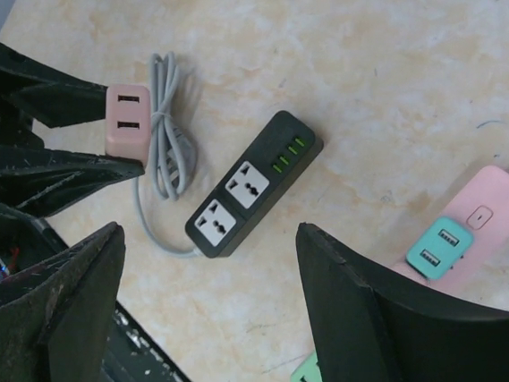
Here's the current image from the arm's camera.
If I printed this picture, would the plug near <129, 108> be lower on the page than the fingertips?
No.
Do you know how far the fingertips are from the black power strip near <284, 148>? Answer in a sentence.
The black power strip near <284, 148> lies roughly 22.4 cm from the fingertips.
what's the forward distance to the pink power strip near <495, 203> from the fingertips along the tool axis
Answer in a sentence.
Along the tool axis, the pink power strip near <495, 203> sits beyond the tool tip by 8.5 cm.
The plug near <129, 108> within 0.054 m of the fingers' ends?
No.
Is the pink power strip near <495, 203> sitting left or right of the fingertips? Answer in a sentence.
With respect to the fingers, the pink power strip near <495, 203> is located on the right.
